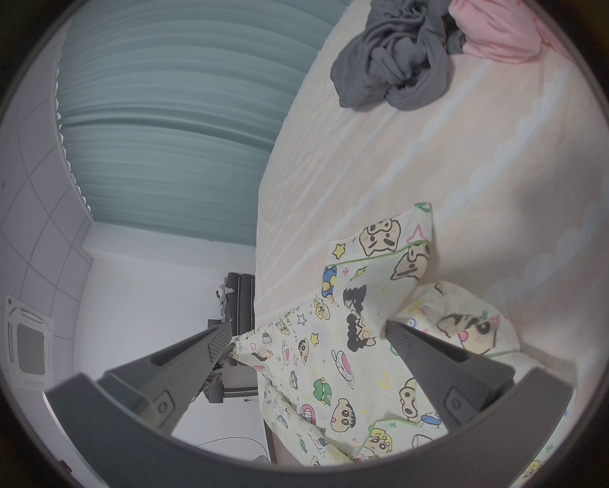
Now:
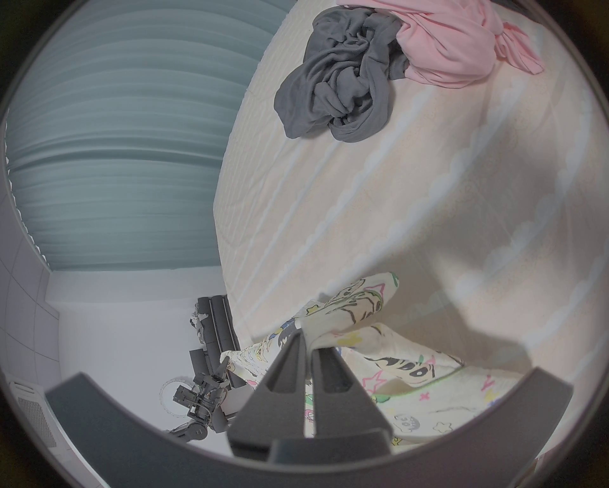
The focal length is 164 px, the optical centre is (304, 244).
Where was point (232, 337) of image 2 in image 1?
[251, 314]
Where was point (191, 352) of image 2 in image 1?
[209, 320]
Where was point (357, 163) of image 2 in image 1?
[414, 130]
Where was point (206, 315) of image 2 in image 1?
[233, 290]
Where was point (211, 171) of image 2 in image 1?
[261, 153]
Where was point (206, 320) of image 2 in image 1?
[231, 294]
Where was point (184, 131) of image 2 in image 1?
[240, 111]
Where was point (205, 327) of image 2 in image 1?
[229, 301]
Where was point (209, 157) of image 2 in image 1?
[260, 139]
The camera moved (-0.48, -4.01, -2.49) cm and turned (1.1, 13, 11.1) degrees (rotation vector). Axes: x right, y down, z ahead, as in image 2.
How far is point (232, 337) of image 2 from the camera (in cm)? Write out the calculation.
In image 1: (251, 314)
Lens distortion: too large to triangulate
Estimated depth ≈ 174.6 cm
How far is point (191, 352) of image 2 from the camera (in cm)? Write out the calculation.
In image 1: (209, 320)
Lens distortion: too large to triangulate
Estimated depth ≈ 144.0 cm
